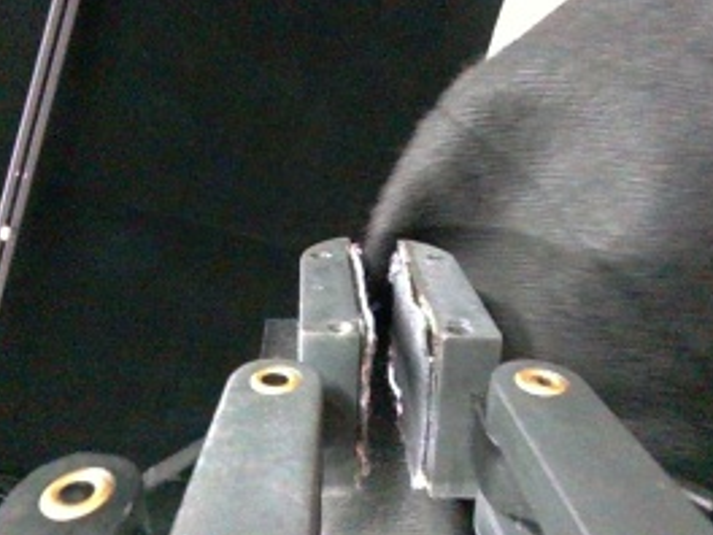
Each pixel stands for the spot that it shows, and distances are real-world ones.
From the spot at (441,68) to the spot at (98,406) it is three feet.
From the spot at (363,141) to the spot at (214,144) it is one foot.
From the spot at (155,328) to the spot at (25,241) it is one foot.
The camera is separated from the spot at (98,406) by four feet.
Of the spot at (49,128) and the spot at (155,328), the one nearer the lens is the spot at (49,128).
